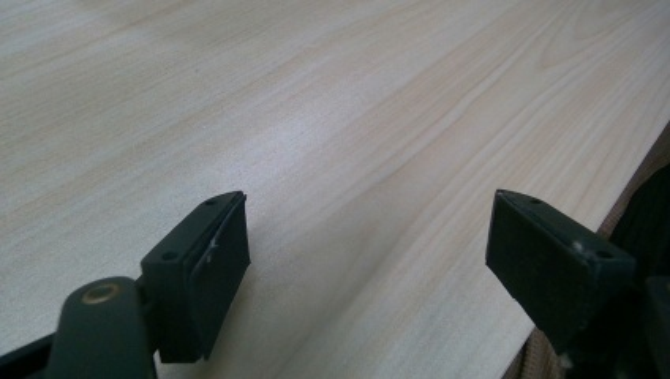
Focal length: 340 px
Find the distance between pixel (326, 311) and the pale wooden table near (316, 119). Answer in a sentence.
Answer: It comes to 75 mm.
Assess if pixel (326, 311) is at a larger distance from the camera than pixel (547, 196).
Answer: No.
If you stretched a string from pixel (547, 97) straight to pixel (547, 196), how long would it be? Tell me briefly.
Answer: roughly 57 mm
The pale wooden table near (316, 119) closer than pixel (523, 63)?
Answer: Yes.
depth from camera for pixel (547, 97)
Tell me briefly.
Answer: Approximately 178 mm.
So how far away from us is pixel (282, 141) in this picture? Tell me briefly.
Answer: Looks like 134 mm.
